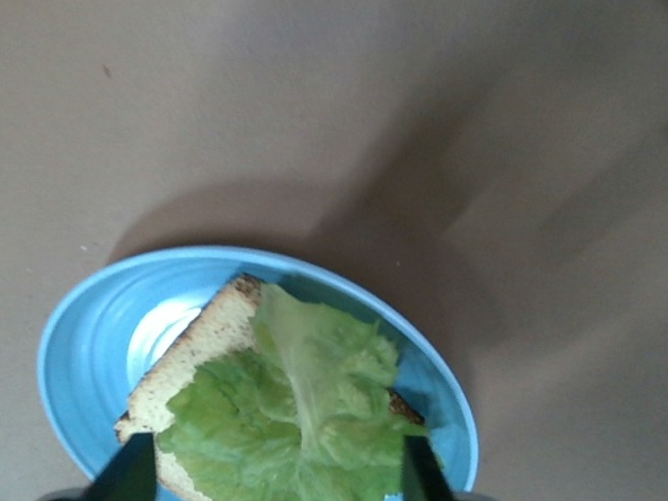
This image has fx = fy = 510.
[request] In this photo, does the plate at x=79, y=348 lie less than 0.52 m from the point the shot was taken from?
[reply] Yes.
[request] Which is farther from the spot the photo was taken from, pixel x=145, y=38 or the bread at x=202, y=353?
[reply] bread at x=202, y=353
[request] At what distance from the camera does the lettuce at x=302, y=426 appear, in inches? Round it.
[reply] 8
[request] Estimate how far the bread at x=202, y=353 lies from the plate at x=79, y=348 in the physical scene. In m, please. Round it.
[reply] 0.06
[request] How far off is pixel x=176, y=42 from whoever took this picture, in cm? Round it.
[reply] 17
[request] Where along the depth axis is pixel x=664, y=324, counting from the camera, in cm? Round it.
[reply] 19
